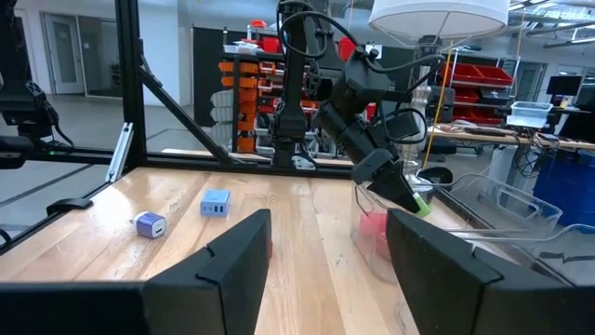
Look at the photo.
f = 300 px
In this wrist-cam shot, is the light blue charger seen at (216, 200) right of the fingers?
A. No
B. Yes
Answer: A
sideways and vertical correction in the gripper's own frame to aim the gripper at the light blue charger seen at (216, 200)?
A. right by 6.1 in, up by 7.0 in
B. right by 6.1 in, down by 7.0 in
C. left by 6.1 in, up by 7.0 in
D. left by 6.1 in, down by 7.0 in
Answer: D
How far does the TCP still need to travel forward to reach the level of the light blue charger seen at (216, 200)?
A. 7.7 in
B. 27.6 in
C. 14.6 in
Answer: C
